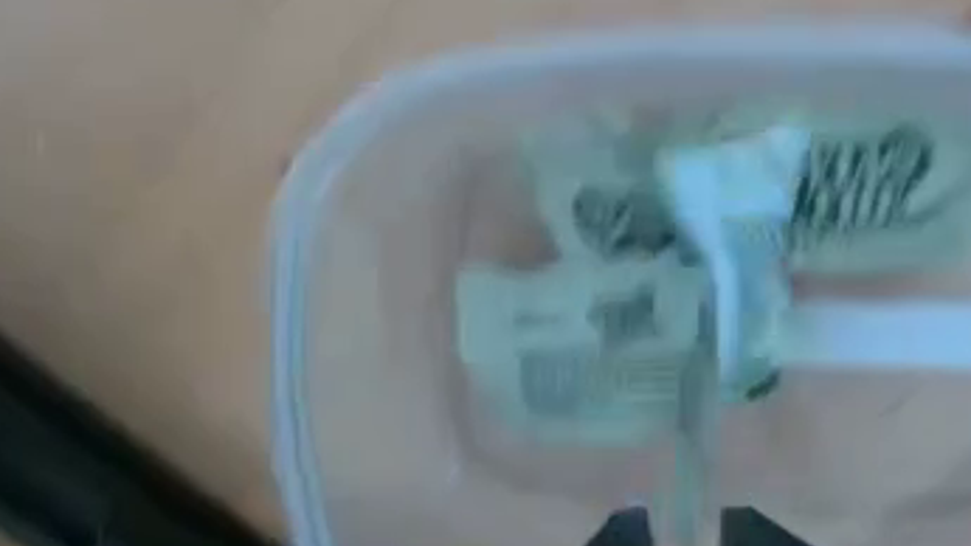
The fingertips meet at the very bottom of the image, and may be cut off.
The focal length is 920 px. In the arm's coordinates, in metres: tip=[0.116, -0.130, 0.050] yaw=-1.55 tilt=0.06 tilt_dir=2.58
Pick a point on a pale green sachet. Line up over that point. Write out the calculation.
Pale green sachet: at (693, 285)
Where the gripper would land: (663, 375)
Gap right in the picture ≈ 0.003 m
Gap up in the picture ≈ 0.017 m
Picture right, in the arm's axes = (cos(yaw), sin(yaw)) = (cos(-1.55), sin(-1.55)) = (0.021, -1.000)
Picture up, in the arm's axes = (-sin(yaw), cos(yaw)) = (1.000, 0.021)
Move = gap right × picture right + gap up × picture up = 0.003 × (0.021, -1.000) + 0.017 × (1.000, 0.021) = (0.017, -0.003) m
Target = tip + move = (0.116, -0.130) + (0.017, -0.003) = (0.133, -0.133) m
Length of the move = √(0.017² + (-0.003)²) = 0.017 m
Lined up before the move (within 0.02 m)? 0.017 < 0.02, so yes
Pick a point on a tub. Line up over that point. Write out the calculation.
Tub: at (361, 538)
Where the gripper would land: (663, 375)
Gap right in the picture ≈ -0.059 m
Gap up in the picture ≈ -0.040 m
Picture right, in the arm's axes = (cos(yaw), sin(yaw)) = (cos(-1.55), sin(-1.55)) = (0.021, -1.000)
Picture up, in the arm's axes = (-sin(yaw), cos(yaw)) = (1.000, 0.021)
Move = gap right × picture right + gap up × picture up = -0.059 × (0.021, -1.000) + (-0.040) × (1.000, 0.021) = (-0.041, 0.058) m
Target = tip + move = (0.116, -0.130) + (-0.041, 0.058) = (0.075, -0.072) m
Length of the move = √((-0.041)² + 0.058²) = 0.071 m
Lined up before the move (within 0.02 m)? 0.071 ≥ 0.02, so no
